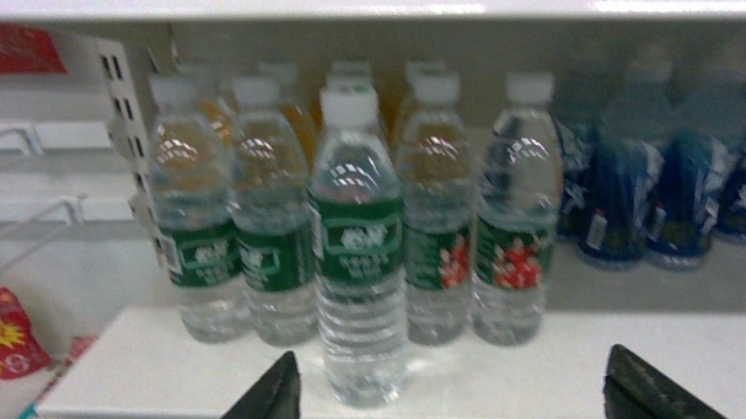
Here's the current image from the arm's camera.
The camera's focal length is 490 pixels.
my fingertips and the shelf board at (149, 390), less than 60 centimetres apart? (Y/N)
Y.
